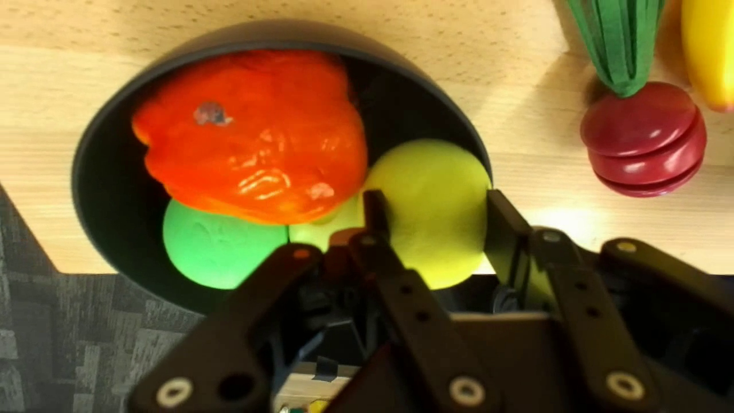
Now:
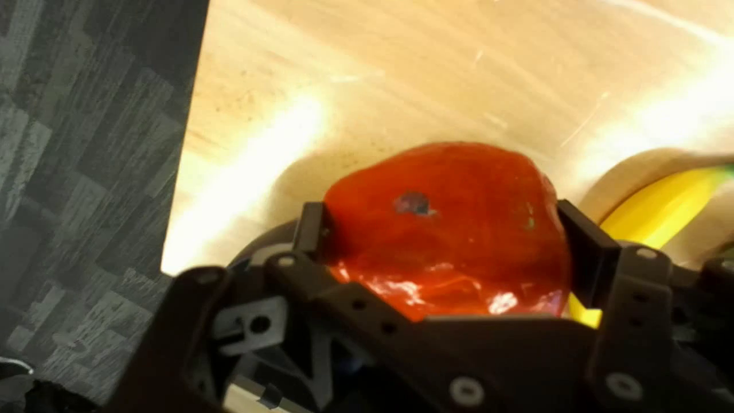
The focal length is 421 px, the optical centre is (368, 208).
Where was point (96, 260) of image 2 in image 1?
[112, 305]
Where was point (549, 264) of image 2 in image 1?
moved
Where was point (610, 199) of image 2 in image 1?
out of view
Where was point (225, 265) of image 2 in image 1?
hidden
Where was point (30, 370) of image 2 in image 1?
out of view
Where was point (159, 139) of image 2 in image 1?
hidden
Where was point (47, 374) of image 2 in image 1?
out of view
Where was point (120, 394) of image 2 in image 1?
on the gripper
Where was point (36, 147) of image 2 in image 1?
out of view
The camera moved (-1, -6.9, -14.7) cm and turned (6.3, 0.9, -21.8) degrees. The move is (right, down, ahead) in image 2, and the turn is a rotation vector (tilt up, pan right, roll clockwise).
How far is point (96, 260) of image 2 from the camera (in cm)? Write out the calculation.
Match in image 1: (112, 305)
Lens distortion: small
Corrected for the turn = (112, 305) rotated by (-6.3, -0.9, 21.8) degrees = (71, 247)
Disparity in x = 71 − 96 = -25 px
Pixels from centre = 71 − 368 = -297 px
Depth = (focal length × move right − pixels from centre × move ahead) / disparity = (421 × (-1) − (-297) × (-14.7)) / (-25) = (-421 − 4365.9) / (-25) = -4786.9 / (-25) = 191.5 cm
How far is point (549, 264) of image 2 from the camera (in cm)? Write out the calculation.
Match in image 1: it moved, so can't triangulate
Depth ≈ 12.9 cm
